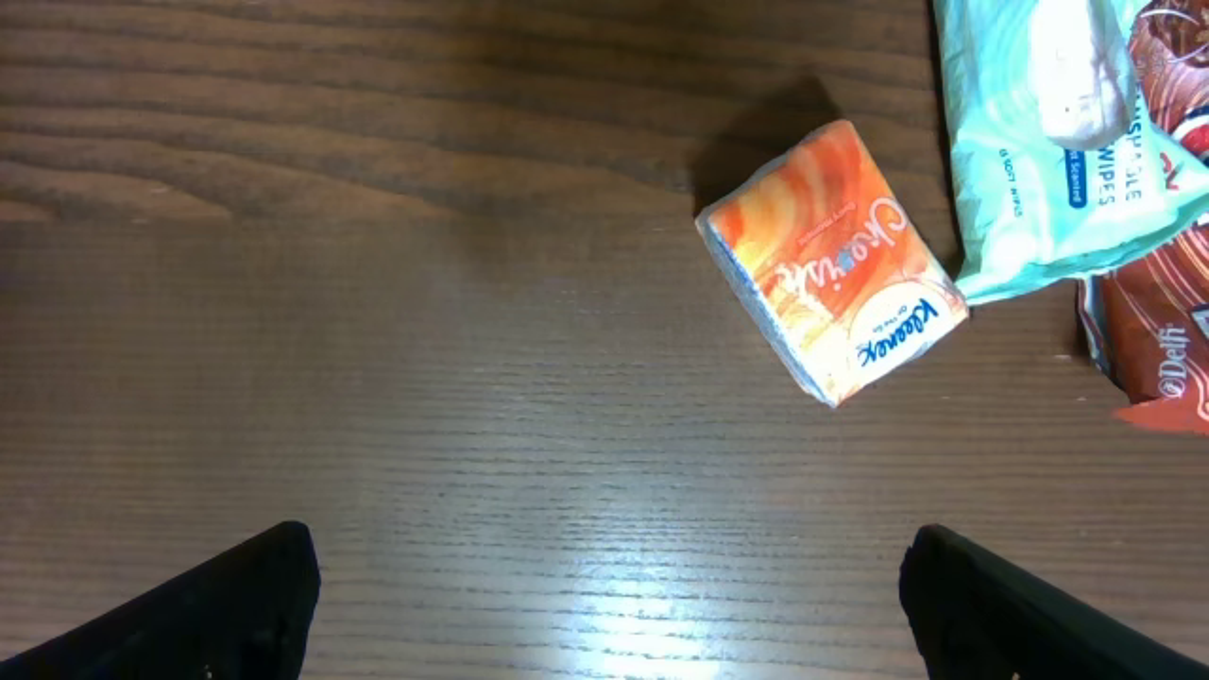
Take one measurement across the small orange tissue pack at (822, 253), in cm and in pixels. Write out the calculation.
Real span ≈ 7.2 cm
Edge pixels: (767, 167), (894, 365)
Span in pixels = √((894 - 767)² + (365 - 167)²) = 235 px
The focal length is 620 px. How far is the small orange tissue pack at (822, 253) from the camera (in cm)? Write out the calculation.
Distance from the camera = focal length · real span / span in pixels = 620 · 7.2 / 235 = 19.0 cm
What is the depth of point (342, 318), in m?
0.21
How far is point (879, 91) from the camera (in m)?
0.20
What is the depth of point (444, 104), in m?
0.20
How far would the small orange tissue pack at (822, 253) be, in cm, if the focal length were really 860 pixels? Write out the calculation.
Distance from the camera = focal length · real span / span in pixels = 860 · 7.2 / 235 = 26.3 cm
